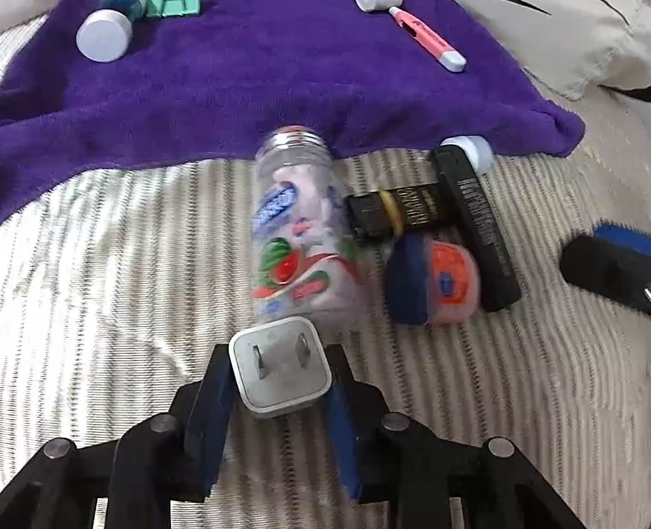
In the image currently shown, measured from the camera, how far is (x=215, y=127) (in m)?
0.140

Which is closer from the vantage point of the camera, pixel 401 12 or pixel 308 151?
pixel 308 151

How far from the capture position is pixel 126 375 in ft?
0.371

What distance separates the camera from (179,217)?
14.5 centimetres

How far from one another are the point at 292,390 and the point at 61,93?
0.215m

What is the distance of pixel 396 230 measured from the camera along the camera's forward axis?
0.504 ft

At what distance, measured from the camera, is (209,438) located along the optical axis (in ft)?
0.240

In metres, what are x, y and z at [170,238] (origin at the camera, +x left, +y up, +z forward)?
(0.065, 0.011, 0.140)

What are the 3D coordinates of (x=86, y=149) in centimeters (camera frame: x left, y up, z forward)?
(10.7, 5.3, 12.9)

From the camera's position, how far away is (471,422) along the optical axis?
12.9cm

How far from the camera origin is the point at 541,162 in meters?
0.210

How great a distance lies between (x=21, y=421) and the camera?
9.3 cm

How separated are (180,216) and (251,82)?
0.308ft

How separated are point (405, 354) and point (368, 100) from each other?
108 millimetres

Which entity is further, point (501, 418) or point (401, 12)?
point (401, 12)

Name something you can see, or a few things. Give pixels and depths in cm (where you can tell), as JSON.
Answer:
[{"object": "striped bed", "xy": [50, 326], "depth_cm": 11.3}, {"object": "small white plastic plug adapter", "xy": [281, 368], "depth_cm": 9.8}, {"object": "clear bottle", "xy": [309, 233]}]

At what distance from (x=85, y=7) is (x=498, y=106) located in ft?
1.011

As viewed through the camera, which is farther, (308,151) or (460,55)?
(460,55)
